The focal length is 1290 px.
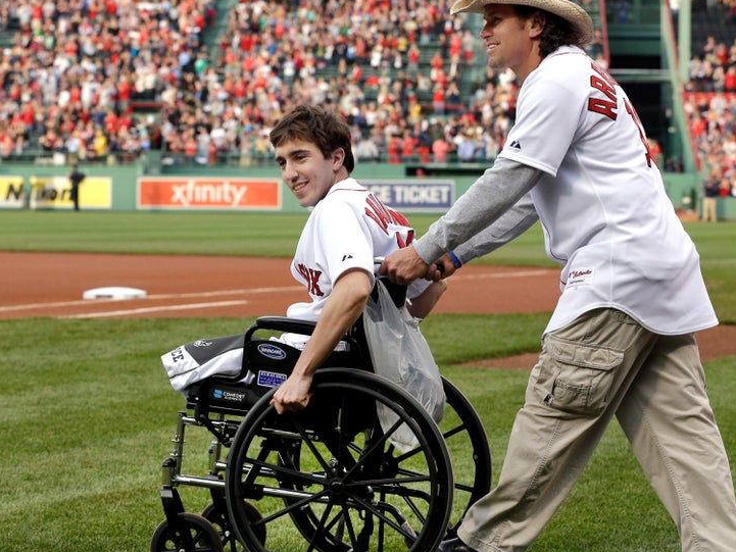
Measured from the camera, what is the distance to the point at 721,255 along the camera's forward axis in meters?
23.7

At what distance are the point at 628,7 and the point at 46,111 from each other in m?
23.4

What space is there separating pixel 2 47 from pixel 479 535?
4697 cm

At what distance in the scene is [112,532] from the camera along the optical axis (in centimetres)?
518

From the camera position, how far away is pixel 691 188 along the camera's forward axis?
41.1 metres

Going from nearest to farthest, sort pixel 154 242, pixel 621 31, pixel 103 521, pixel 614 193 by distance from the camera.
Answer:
pixel 614 193 < pixel 103 521 < pixel 154 242 < pixel 621 31

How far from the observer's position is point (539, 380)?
4.19 m

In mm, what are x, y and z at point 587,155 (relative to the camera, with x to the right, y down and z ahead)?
(701, -385, 4127)

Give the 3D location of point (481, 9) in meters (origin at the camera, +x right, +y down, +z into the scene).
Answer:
(0.37, -0.88, 4.26)

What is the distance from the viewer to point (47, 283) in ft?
56.2

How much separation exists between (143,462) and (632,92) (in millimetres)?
45647

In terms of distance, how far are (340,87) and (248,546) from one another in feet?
134

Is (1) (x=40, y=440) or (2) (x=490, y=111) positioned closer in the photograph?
(1) (x=40, y=440)

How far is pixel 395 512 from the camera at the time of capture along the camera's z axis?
4.20 metres

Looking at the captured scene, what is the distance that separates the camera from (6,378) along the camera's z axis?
29.9ft

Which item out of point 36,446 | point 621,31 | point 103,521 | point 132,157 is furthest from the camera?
point 621,31

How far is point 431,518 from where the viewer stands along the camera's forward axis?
13.5 ft

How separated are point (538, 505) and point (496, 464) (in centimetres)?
254

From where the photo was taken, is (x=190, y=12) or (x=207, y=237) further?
(x=190, y=12)

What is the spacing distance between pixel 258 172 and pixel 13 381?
32917 mm

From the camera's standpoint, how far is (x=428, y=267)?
408 cm

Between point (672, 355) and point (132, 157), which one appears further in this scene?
point (132, 157)

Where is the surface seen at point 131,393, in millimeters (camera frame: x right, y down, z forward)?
(-1562, 774, 8511)
